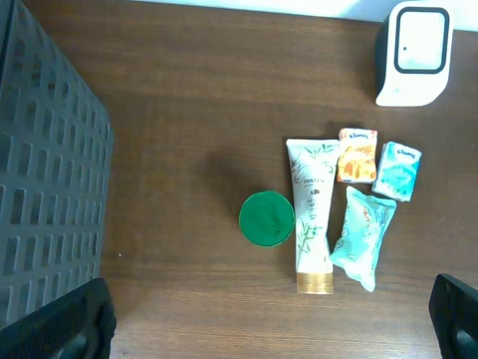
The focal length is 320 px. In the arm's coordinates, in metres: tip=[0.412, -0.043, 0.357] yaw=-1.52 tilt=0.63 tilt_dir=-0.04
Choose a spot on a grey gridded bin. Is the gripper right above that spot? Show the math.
Grey gridded bin: at (32, 148)
Where the gripper would land: (256, 249)
Gap right in the picture ≈ -0.189 m
Gap up in the picture ≈ 0.087 m
Picture right, in the arm's axes = (cos(yaw), sin(yaw)) = (cos(-1.52), sin(-1.52)) = (0.051, -0.999)
Picture up, in the arm's axes = (-sin(yaw), cos(yaw)) = (0.999, 0.051)
Move = gap right × picture right + gap up × picture up = -0.189 × (0.051, -0.999) + 0.087 × (0.999, 0.051) = (0.077, 0.193) m
Goal = tip + move = (0.412, -0.043) + (0.077, 0.193) = (0.489, 0.150) m
Length of the move = √(0.077² + 0.193²) = 0.208 m
Lined up (within 0.02 m)? 0.208 ≥ 0.02, so no
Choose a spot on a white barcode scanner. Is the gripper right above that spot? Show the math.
White barcode scanner: at (413, 43)
Where the gripper would land: (256, 249)
Gap right in the picture ≈ 0.205 m
Gap up in the picture ≈ 0.276 m
Picture right, in the arm's axes = (cos(yaw), sin(yaw)) = (cos(-1.52), sin(-1.52)) = (0.051, -0.999)
Picture up, in the arm's axes = (-sin(yaw), cos(yaw)) = (0.999, 0.051)
Move = gap right × picture right + gap up × picture up = 0.205 × (0.051, -0.999) + 0.276 × (0.999, 0.051) = (0.286, -0.191) m
Goal = tip + move = (0.412, -0.043) + (0.286, -0.191) = (0.698, -0.234) m
Length of the move = √(0.286² + (-0.191)²) = 0.344 m
Lined up (within 0.02 m)? 0.344 ≥ 0.02, so no
